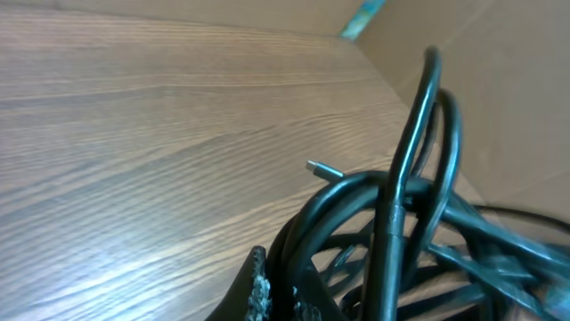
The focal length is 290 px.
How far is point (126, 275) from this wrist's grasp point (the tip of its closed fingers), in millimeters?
243

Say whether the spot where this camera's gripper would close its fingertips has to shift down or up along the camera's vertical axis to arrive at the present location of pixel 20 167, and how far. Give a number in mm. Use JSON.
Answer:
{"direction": "up", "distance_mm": 28}

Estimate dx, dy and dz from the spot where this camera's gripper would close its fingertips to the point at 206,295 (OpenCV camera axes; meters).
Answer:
(-0.081, 0.105, 0.202)

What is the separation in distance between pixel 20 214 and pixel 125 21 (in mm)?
331

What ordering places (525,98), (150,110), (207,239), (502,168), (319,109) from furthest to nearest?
(502,168) → (525,98) → (319,109) → (150,110) → (207,239)

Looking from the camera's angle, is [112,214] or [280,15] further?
[280,15]

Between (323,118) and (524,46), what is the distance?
0.461 meters

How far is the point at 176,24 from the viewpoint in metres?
0.511

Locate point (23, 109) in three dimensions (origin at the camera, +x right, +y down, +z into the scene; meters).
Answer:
(-0.282, -0.055, 0.308)

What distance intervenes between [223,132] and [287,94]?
18.5 cm

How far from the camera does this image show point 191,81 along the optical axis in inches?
17.81

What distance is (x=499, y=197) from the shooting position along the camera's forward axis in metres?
0.703

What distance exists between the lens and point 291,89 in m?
0.576

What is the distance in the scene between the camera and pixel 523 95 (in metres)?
0.628

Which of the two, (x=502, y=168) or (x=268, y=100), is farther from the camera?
(x=502, y=168)

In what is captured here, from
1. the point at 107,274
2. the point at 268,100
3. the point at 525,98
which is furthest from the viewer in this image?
the point at 525,98

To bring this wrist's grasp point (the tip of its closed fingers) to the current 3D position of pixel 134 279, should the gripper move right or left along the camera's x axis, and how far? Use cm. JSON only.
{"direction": "left", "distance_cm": 14.3}

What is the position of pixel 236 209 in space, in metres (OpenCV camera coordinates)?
(-0.063, 0.061, 0.369)

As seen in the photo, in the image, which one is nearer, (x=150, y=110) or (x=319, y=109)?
(x=150, y=110)

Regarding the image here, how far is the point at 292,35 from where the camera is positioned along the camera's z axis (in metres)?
0.707

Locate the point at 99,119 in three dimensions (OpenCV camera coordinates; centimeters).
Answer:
(-22.3, -4.9, 34.3)

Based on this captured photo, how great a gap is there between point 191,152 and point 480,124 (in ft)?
2.230

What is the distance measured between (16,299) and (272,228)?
25.0 centimetres

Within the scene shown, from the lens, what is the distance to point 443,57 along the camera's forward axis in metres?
0.725

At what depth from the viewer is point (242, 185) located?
1.290ft

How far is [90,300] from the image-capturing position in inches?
9.80

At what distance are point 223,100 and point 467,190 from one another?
0.627 metres
